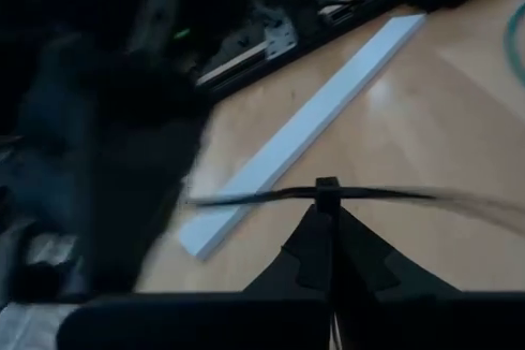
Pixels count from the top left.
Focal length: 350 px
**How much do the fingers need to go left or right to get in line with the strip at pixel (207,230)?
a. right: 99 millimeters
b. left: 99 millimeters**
b.

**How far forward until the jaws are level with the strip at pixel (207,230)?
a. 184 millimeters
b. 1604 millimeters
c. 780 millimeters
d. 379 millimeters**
a.

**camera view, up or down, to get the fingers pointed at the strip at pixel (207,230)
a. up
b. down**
b.

